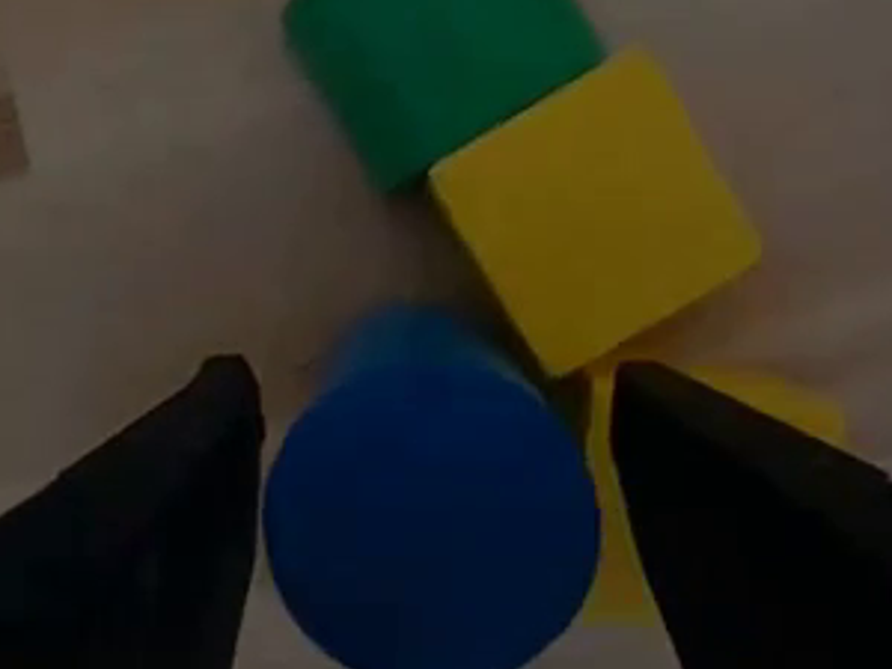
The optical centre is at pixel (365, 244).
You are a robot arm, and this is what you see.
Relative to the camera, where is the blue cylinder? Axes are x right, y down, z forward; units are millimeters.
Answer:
(6, 23, 83)
